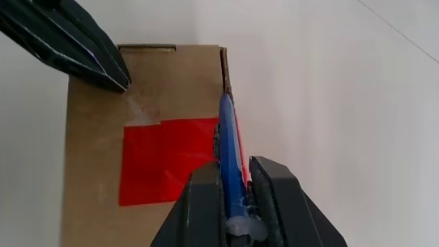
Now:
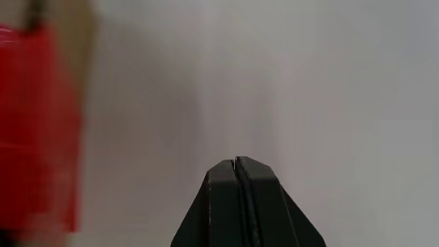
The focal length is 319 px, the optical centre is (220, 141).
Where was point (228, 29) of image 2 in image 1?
[297, 86]
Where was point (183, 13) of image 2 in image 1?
[272, 76]
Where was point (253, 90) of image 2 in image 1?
[312, 123]
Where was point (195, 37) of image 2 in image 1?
[279, 91]
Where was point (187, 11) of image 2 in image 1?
[274, 75]
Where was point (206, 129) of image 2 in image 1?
[286, 144]
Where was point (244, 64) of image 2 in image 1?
[306, 107]
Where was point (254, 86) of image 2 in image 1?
[312, 121]
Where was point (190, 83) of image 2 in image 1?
[277, 118]
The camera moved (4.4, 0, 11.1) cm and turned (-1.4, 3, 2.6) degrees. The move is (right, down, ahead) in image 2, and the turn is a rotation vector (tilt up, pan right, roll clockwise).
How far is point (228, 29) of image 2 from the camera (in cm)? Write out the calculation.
Match in image 1: (297, 86)
Lens distortion: small
Corrected for the turn = (297, 86) rotated by (1.4, -3, -2.6) degrees = (277, 76)
Shift in x = 277 − 228 = 49 px
Pixels from centre = 277 − 220 = 57 px
Depth = (focal length × move right − pixels from centre × move ahead) / shift = (319 × 4.4 − 57 × 11.1) / 49 = (1403.6 − 632.7) / 49 = 770.9 / 49 = 15.7 cm
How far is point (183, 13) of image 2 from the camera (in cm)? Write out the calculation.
Match in image 1: (272, 76)
Lens distortion: small
Corrected for the turn = (272, 76) rotated by (1.4, -3, -2.6) degrees = (252, 66)
Shift in x = 252 − 183 = 69 px
Pixels from centre = 252 − 220 = 32 px
Depth = (focal length × move right − pixels from centre × move ahead) / shift = (319 × 4.4 − 32 × 11.1) / 69 = (1403.6 − 355.2) / 69 = 1048.4 / 69 = 15.2 cm
